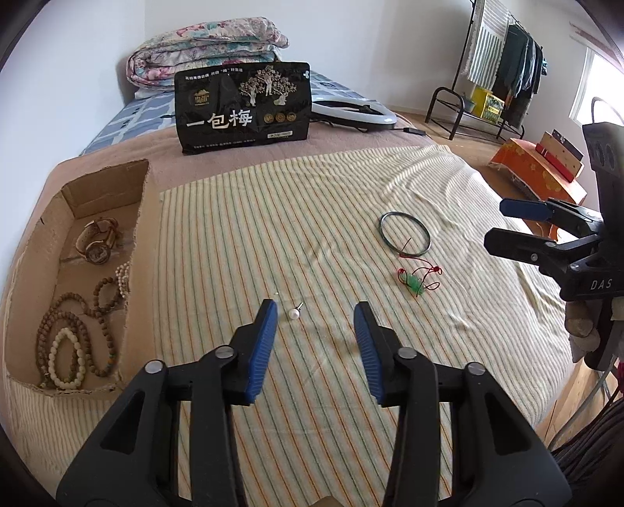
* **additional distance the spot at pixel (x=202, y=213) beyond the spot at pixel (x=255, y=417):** 12 cm
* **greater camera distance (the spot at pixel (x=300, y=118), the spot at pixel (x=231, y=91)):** the spot at pixel (x=300, y=118)
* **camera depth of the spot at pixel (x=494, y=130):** 206 cm
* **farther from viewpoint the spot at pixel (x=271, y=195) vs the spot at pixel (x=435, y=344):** the spot at pixel (x=271, y=195)
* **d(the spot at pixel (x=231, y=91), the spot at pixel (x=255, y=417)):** 43 cm
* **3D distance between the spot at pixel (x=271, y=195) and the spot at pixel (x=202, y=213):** 9 cm
